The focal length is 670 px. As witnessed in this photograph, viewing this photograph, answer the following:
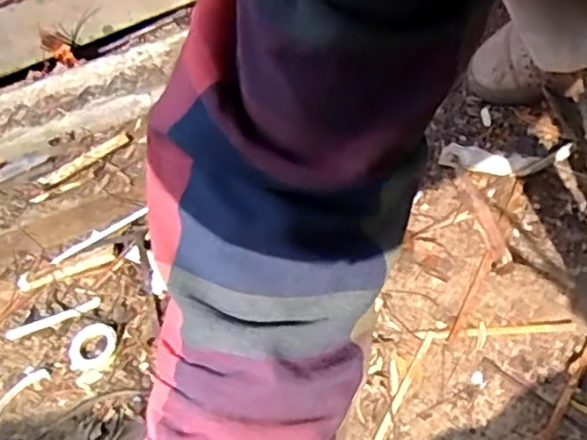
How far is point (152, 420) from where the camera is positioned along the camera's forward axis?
0.305 m

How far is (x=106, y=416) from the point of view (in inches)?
20.96

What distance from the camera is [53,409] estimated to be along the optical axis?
1.793 ft

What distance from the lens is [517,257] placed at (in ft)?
1.714

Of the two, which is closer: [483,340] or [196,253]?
[196,253]

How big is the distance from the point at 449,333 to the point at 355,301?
22.5 cm

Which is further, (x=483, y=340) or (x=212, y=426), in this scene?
(x=483, y=340)

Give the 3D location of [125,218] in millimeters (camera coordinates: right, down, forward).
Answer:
(-156, -1, 629)

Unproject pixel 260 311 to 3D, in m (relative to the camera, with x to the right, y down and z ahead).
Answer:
(-0.014, 0.040, 0.294)

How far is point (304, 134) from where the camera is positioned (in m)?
0.273

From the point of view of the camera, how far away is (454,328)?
504mm

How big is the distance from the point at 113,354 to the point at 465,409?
285 mm

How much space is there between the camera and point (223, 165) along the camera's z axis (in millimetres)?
286

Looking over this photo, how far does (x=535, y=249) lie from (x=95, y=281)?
0.377 m

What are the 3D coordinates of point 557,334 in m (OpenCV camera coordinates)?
(0.193, 0.084, 0.487)

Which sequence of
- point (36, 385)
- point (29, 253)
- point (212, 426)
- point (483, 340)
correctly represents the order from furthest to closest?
point (29, 253), point (36, 385), point (483, 340), point (212, 426)

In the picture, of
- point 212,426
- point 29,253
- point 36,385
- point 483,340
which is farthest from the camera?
point 29,253

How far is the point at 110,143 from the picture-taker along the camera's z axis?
2.093ft

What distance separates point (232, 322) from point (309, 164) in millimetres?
74

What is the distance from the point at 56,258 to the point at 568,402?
444mm

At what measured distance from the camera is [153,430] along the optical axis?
302 mm

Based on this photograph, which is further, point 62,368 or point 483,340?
point 62,368

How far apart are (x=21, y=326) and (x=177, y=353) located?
1.111ft
